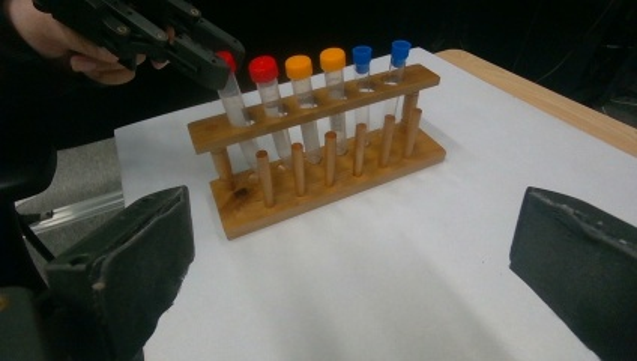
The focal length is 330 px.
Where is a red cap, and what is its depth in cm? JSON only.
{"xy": [262, 68], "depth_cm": 24.1}
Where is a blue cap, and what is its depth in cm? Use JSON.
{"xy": [361, 51], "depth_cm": 28.5}
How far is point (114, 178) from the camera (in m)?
1.304
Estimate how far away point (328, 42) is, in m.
1.171
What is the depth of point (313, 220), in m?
0.302
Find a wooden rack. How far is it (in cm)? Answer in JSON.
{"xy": [262, 197], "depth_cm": 30.5}
